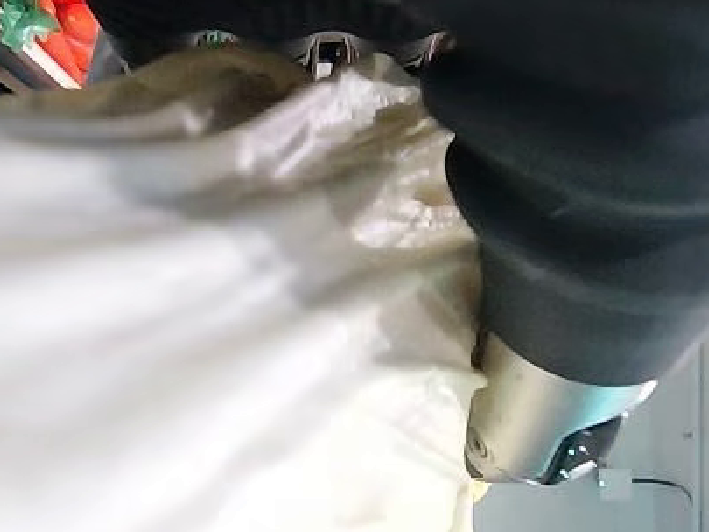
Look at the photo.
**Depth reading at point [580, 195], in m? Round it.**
I'd estimate 0.07 meters.

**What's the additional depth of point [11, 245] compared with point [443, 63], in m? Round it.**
My estimate is 0.03 meters.

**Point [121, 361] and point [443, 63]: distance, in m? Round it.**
It's about 0.09 meters.

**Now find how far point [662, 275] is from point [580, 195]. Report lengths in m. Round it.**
It comes to 0.02 meters.

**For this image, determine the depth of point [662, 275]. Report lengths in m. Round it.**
Close to 0.08 meters.

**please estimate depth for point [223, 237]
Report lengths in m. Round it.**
That's 0.12 meters.

